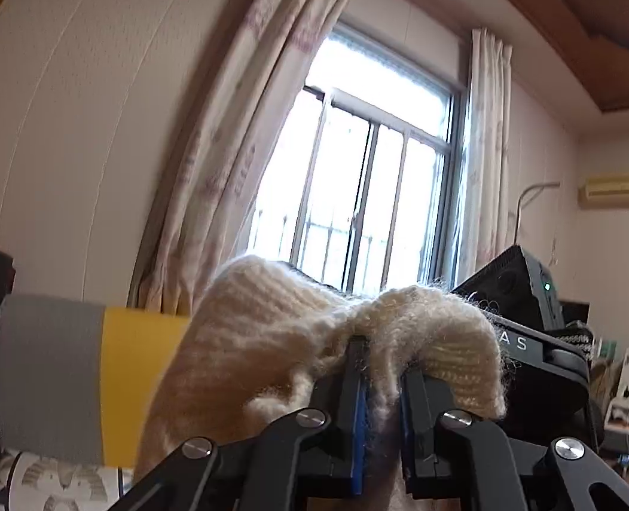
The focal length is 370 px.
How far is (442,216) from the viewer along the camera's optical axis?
2011 millimetres

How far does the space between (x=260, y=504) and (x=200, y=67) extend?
1518mm

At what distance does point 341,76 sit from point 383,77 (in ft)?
0.891

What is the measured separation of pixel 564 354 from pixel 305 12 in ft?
5.128

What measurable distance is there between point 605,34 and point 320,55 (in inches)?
75.69

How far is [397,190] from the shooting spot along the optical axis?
6.103 feet

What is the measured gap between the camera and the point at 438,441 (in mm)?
74

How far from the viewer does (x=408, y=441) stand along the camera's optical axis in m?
0.077

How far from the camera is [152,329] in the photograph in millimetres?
1062

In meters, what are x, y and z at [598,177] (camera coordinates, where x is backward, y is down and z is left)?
(-2.518, -0.703, -2.493)

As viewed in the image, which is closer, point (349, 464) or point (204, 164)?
point (349, 464)

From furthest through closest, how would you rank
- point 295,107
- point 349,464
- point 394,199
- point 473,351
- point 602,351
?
1. point 602,351
2. point 394,199
3. point 295,107
4. point 473,351
5. point 349,464

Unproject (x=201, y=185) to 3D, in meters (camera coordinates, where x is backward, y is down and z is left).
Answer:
(-1.201, -0.232, 0.388)

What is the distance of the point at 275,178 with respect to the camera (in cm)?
156.7

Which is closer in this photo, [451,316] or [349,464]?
[349,464]

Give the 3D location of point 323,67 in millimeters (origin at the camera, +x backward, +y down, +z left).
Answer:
(-1602, -891, -16)

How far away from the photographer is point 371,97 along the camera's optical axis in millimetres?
1742

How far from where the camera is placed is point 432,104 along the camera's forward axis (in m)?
1.957

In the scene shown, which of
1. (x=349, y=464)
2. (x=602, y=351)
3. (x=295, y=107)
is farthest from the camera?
(x=602, y=351)

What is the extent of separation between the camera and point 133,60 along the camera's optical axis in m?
1.151

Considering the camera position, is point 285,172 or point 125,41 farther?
point 285,172

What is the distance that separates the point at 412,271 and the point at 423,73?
44.48 inches

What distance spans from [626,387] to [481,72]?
8.256 feet
